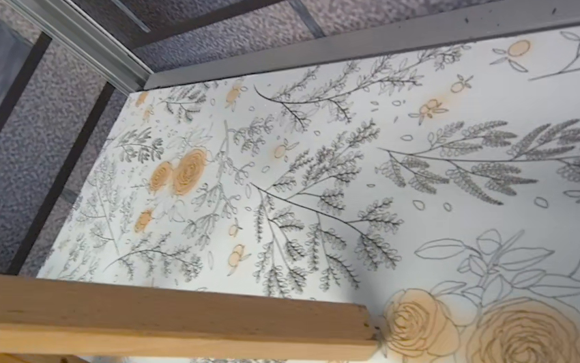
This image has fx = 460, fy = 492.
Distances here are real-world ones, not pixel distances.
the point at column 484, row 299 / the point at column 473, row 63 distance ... 0.109 m.
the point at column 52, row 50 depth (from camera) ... 0.515 m.
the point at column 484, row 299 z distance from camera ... 0.173 m.
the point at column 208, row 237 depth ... 0.298 m.
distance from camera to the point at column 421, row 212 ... 0.208 m.
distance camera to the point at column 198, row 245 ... 0.300 m.
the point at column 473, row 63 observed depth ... 0.230 m.
